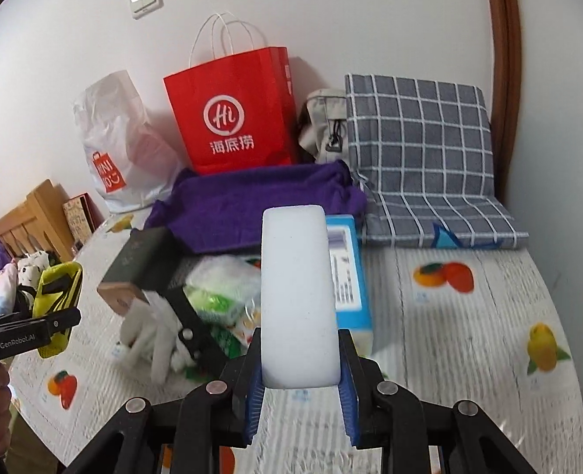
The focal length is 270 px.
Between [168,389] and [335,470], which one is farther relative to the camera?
[168,389]

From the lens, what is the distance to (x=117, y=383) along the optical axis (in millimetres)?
241

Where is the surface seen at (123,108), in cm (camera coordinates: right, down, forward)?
(-33.5, -26.7, 42.1)

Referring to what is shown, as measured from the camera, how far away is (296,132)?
0.54 meters

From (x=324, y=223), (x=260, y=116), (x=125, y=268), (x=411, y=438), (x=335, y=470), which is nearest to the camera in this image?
(x=411, y=438)

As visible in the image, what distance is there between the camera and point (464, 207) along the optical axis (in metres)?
0.37

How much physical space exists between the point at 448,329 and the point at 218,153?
20.36 inches

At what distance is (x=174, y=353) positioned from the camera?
25.2 cm

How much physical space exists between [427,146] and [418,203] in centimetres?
10.4

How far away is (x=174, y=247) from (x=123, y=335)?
5.98 inches

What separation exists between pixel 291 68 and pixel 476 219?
0.47m

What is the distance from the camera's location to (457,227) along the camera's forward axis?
12.67 inches

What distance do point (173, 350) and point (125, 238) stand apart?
1.146 ft

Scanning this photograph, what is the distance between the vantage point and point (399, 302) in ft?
0.92

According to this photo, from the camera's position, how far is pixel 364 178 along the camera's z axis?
0.42 meters

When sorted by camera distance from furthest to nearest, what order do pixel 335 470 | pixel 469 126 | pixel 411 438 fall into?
1. pixel 469 126
2. pixel 335 470
3. pixel 411 438

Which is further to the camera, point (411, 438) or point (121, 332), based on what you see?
point (121, 332)

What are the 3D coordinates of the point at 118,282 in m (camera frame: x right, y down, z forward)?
(-0.220, 0.051, 0.290)

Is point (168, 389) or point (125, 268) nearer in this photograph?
point (168, 389)

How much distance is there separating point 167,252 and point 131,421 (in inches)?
13.39

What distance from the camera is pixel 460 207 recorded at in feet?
1.24

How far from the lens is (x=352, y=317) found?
215mm

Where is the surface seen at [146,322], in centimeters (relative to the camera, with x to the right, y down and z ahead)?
(-17.2, 9.5, 27.4)
